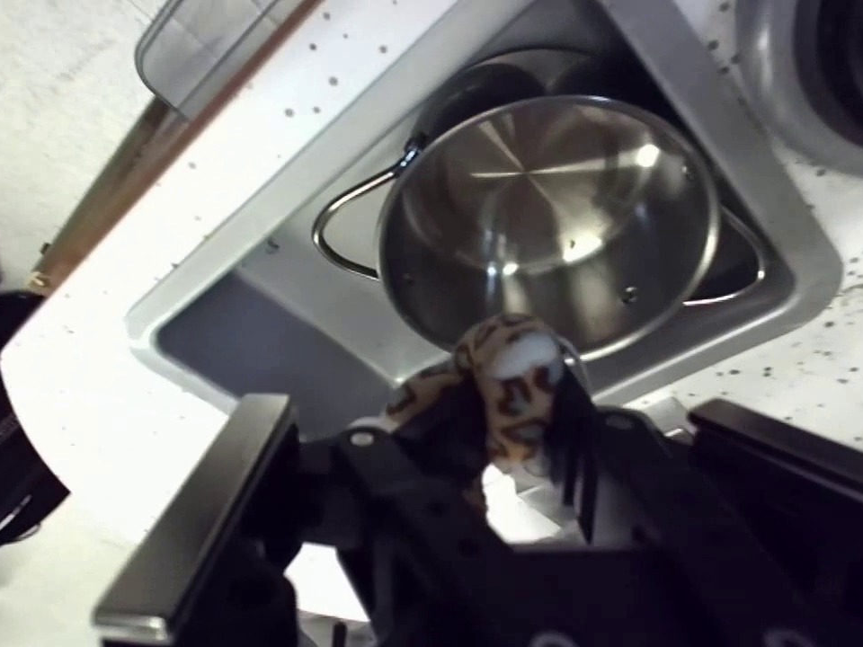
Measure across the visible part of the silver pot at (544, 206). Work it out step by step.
True size ≈ 14.4 cm
Edge pixels: (326, 207), (717, 237)
Size in pixels = √((717 - 326)² + (237 - 207)²) = 392 px
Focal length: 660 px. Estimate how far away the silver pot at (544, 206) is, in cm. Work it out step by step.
Distance = focal length · true size / size in pixels = 660 · 14.4 / 392 = 24.2 cm
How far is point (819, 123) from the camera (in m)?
0.191
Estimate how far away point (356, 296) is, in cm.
34.4
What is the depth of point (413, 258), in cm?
26.2
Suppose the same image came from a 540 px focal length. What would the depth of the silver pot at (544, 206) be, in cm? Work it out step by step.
Distance = focal length · true size / size in pixels = 540 · 14.4 / 392 = 19.8 cm
